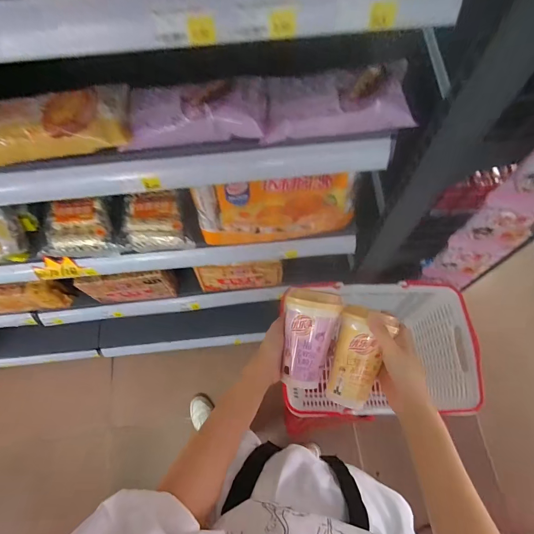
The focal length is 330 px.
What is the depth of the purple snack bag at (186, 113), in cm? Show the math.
Opposite edges: (129, 120), (266, 107)
Physical size ~ 19.0 cm
Apparent size = sqrt((266 - 129)**2 + (120 - 107)**2) = 138 px
Distance = focal length * physical size / apparent size = 330 * 19.0 / 138 = 45.4 cm
